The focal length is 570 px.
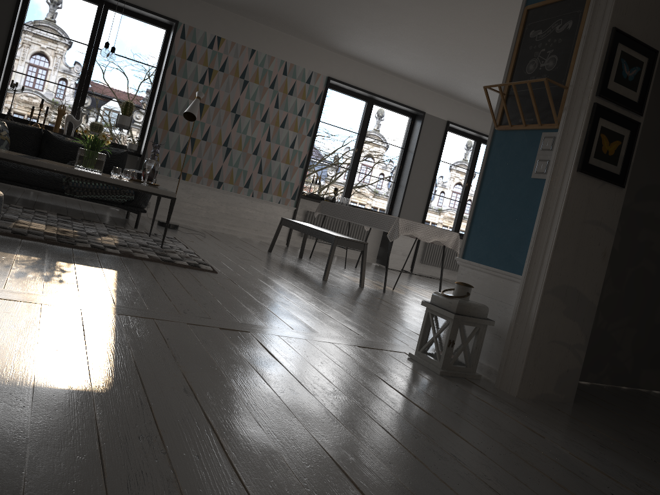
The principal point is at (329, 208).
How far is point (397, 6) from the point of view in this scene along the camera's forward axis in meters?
6.15

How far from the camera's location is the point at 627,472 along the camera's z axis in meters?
2.14

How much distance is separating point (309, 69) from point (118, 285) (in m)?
5.90

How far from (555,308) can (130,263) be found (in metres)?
2.70

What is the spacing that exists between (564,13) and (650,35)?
0.45m

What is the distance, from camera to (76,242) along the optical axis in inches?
161

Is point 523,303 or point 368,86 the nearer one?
point 523,303

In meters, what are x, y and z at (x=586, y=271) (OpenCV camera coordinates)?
(1.34, 0.33, 2.99)

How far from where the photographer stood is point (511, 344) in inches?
116

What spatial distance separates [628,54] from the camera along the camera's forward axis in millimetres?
2934

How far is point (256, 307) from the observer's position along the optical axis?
3.49 m

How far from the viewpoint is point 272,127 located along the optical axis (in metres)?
8.27

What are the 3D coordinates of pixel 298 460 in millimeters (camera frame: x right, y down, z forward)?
(-87, 689, 1558)

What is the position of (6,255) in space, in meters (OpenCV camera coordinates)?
(-1.81, 0.26, 3.19)

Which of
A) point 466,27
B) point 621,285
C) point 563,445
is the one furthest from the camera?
point 466,27

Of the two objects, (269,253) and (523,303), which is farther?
(269,253)

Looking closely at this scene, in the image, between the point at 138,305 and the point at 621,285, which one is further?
the point at 621,285

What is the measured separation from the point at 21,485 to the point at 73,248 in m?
3.02

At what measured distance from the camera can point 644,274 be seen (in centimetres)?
387

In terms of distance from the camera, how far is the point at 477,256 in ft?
11.1

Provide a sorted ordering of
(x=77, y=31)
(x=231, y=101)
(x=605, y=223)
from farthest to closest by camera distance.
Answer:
(x=77, y=31)
(x=231, y=101)
(x=605, y=223)

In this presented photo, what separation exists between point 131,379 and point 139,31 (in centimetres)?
3808

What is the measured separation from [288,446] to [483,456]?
73 cm
